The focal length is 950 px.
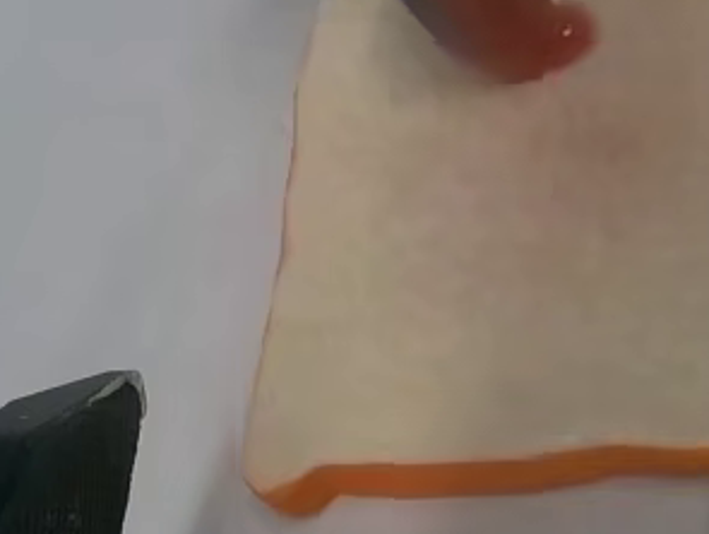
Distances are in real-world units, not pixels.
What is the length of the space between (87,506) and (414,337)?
6.7 cm

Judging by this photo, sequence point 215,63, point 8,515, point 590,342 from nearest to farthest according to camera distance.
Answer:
point 8,515 < point 590,342 < point 215,63

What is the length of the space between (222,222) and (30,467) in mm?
107

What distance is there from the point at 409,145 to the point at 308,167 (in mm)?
19

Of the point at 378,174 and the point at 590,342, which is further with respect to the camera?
the point at 378,174

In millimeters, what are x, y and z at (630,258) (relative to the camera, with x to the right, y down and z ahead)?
(41, -1, 141)

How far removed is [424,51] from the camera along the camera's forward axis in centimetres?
17.3

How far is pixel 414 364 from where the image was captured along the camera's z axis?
0.142 meters

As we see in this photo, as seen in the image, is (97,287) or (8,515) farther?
(97,287)

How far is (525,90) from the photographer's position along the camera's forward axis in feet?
0.531

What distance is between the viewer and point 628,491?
131 millimetres

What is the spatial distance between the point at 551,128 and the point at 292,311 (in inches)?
2.05

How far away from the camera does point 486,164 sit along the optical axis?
0.156m

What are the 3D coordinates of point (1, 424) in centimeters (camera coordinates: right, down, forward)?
(-3.0, 1.4, 8.2)

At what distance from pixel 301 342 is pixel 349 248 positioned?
0.058 ft

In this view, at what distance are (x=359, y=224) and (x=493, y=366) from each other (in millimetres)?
36

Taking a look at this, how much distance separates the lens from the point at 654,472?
0.429 feet

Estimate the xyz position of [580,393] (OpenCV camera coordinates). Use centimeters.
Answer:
(3.2, 1.8, 13.2)

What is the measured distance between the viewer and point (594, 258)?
142 mm

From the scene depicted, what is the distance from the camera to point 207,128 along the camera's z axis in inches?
7.61

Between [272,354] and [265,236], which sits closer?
[272,354]

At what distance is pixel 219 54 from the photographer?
0.204 meters

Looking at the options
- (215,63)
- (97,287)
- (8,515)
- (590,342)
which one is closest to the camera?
(8,515)
